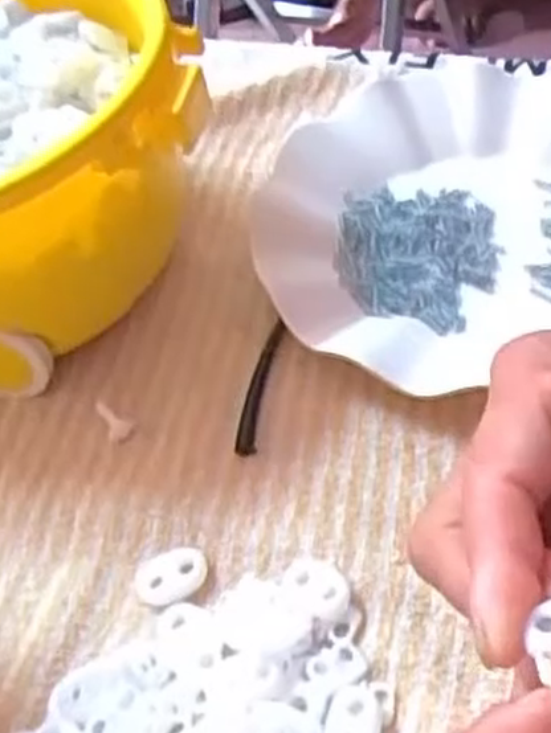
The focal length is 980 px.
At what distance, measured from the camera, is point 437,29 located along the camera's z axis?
126.6cm

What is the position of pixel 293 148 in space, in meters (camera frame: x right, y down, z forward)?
(0.008, -0.096, 0.427)

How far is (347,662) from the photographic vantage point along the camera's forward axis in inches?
12.02

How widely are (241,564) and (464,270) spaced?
0.469ft

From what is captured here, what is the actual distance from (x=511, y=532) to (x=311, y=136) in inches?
9.67

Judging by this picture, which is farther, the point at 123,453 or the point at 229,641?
the point at 123,453

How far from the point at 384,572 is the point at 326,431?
61mm

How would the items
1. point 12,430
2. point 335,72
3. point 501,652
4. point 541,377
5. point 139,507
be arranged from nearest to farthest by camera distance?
point 501,652 → point 541,377 → point 139,507 → point 12,430 → point 335,72

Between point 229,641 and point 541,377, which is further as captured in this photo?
point 229,641

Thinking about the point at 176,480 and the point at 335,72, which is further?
the point at 335,72

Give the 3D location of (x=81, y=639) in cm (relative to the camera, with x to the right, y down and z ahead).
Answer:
(-5.9, 8.4, 33.0)

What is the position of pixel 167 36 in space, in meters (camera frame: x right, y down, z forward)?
(-0.040, -0.121, 0.355)

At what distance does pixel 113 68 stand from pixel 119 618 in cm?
20.9

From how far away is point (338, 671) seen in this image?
303mm

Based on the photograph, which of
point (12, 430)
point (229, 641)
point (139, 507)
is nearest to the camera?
point (229, 641)

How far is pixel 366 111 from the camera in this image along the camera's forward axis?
1.438 ft

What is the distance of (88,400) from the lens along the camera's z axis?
0.384 metres

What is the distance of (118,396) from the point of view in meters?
0.384

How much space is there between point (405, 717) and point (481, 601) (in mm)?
83

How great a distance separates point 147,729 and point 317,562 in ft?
0.220

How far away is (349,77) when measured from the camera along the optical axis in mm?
492

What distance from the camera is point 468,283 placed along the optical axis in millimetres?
386

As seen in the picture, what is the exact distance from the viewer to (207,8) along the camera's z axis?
123.0 centimetres
